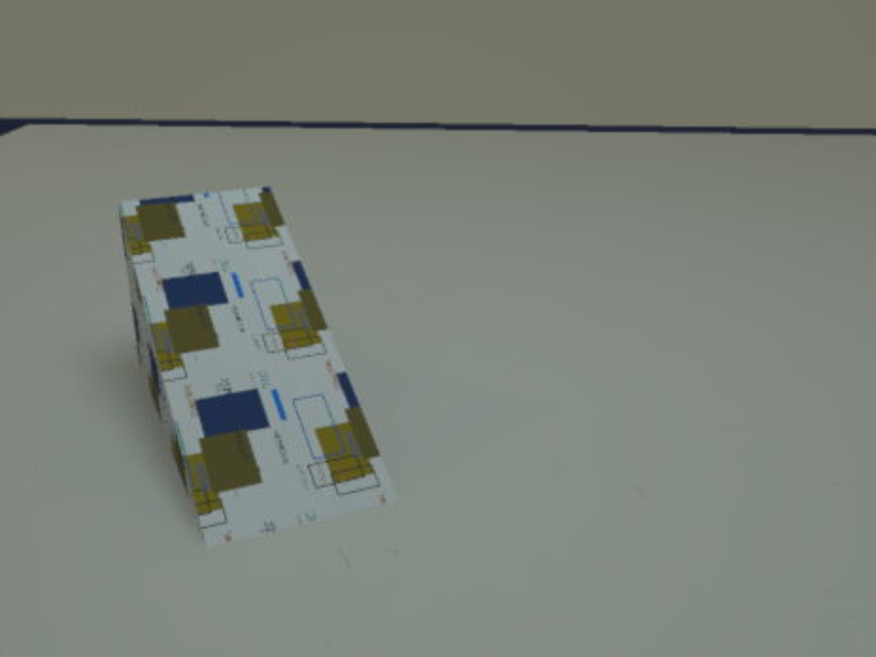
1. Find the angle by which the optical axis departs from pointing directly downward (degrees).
66 degrees.
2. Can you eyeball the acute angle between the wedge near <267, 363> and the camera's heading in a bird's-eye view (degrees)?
27 degrees.
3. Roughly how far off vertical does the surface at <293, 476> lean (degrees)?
63 degrees.
